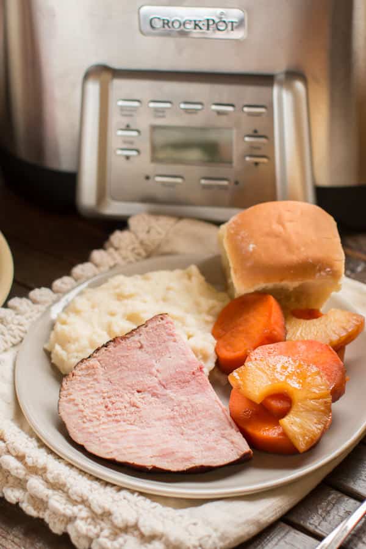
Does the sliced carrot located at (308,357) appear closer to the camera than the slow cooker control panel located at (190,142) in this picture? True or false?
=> True
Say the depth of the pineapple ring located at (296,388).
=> 667 mm from the camera.
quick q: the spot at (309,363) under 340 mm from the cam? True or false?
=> False
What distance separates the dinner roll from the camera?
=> It's about 761 mm away.
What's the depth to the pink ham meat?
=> About 678 mm.
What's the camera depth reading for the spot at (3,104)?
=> That's 880 mm.
